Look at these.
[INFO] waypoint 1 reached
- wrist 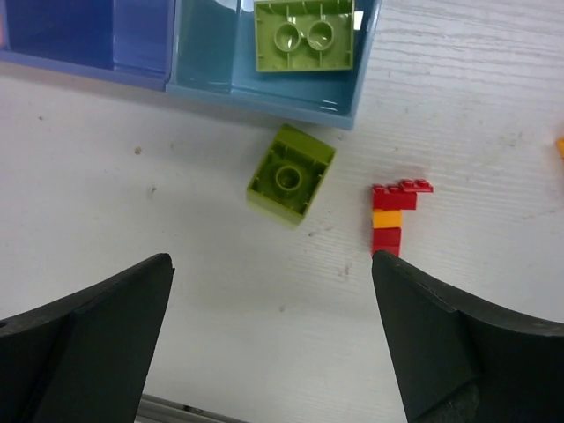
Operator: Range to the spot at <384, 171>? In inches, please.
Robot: Around 8.0 inches.
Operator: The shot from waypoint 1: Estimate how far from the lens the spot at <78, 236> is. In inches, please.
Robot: Around 9.9 inches.
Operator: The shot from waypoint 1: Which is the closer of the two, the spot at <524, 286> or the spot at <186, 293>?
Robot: The spot at <524, 286>.
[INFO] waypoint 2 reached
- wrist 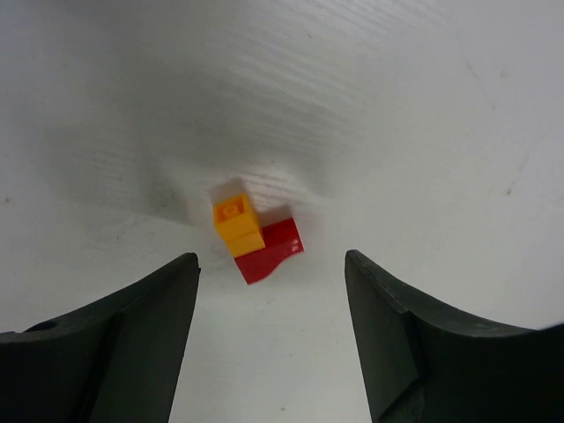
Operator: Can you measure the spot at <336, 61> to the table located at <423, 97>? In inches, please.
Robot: Around 1.7 inches.
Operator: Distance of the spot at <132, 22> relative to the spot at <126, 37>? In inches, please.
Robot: Around 0.2 inches.
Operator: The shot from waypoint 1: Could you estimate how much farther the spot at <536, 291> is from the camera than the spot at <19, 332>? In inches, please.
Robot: Around 5.7 inches.
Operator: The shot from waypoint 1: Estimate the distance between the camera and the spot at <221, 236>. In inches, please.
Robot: Around 9.2 inches.
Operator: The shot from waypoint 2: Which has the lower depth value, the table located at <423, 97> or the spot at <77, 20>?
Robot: The spot at <77, 20>.
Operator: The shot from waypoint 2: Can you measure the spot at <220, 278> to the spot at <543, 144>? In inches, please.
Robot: Around 7.0 inches.
